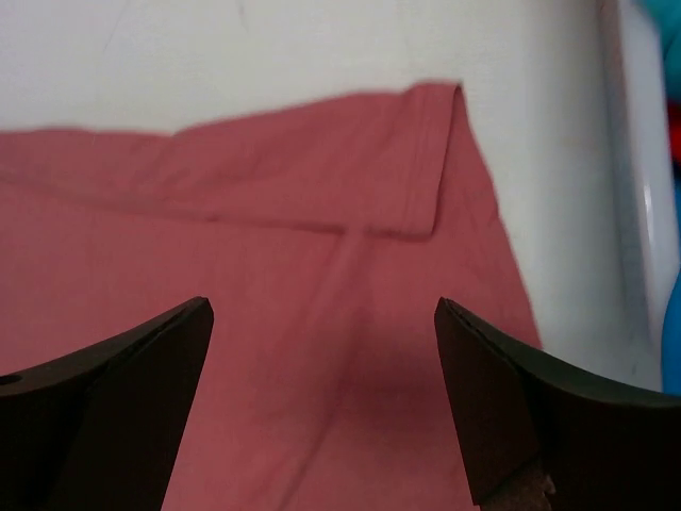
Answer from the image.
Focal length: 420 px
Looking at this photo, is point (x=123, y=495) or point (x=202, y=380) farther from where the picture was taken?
Point (x=202, y=380).
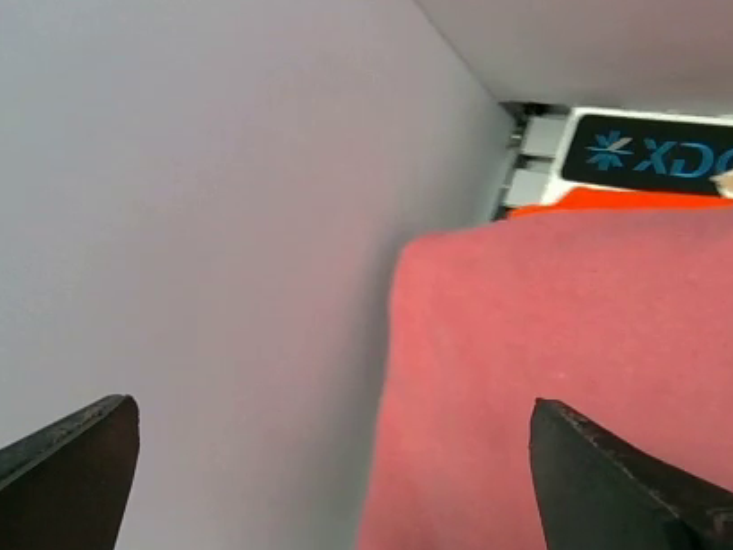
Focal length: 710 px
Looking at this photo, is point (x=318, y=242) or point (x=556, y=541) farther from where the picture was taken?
Point (x=318, y=242).
